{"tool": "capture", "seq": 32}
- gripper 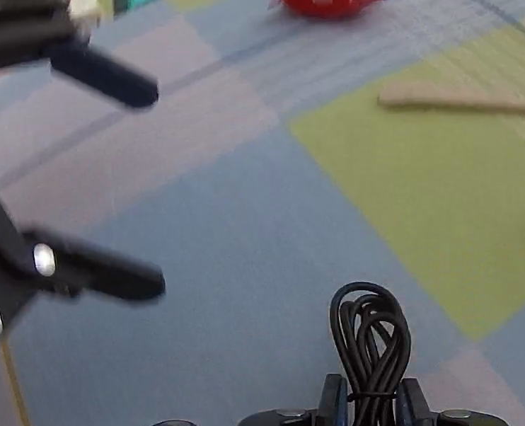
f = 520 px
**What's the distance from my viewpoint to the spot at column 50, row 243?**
Roughly 14.8 centimetres from the viewpoint.

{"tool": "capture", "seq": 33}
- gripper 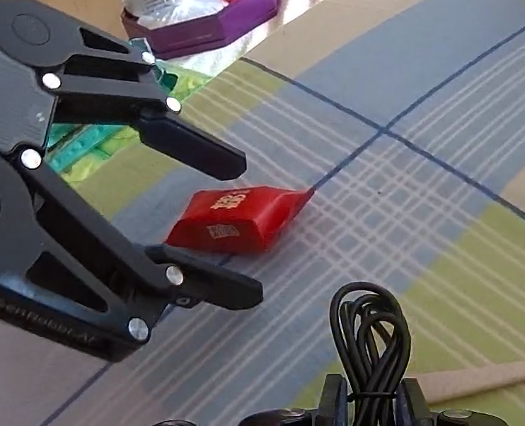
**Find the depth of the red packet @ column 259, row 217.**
I'd say 21.8 centimetres.

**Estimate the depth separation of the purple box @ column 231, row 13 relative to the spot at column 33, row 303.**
Estimated 71.4 centimetres.

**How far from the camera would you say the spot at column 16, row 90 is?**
Roughly 16.8 centimetres.

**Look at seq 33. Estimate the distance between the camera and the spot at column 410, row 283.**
Looks like 20.7 centimetres.

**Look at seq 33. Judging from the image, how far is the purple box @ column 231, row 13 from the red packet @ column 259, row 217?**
About 71.5 centimetres.

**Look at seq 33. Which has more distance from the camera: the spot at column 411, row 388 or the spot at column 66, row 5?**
The spot at column 66, row 5 is more distant.

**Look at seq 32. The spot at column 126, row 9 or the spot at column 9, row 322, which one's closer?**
The spot at column 9, row 322, I think.

